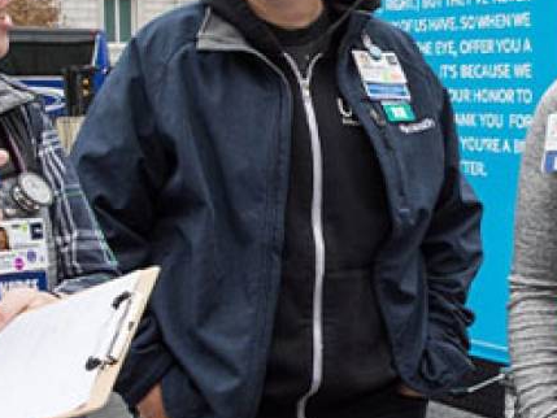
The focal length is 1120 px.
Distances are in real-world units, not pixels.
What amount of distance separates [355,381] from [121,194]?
59cm

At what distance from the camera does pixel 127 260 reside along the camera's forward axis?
2.25 m

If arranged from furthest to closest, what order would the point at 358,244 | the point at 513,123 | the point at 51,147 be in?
the point at 513,123, the point at 358,244, the point at 51,147

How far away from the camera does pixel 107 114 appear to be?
226 cm

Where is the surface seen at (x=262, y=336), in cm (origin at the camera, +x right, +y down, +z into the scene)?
(-3, 24, 214)

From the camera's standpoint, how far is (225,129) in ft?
7.20

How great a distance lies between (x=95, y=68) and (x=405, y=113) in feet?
41.8

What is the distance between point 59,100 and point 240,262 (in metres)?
12.4

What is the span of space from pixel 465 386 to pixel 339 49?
214cm

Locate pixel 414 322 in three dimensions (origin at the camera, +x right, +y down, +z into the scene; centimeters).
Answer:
(29, 24, 234)

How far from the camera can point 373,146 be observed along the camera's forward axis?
89.4 inches

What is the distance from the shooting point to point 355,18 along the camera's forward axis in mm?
2399

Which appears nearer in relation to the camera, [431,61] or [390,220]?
[390,220]

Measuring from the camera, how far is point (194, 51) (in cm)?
224

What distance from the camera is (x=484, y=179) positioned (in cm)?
387

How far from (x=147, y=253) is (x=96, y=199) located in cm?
15

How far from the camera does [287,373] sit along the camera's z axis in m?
2.20

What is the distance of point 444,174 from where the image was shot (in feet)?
8.25

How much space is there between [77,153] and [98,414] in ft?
14.5

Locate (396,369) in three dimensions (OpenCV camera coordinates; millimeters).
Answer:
(242, 329, 2296)

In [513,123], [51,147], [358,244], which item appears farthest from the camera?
[513,123]

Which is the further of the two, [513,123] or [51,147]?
[513,123]
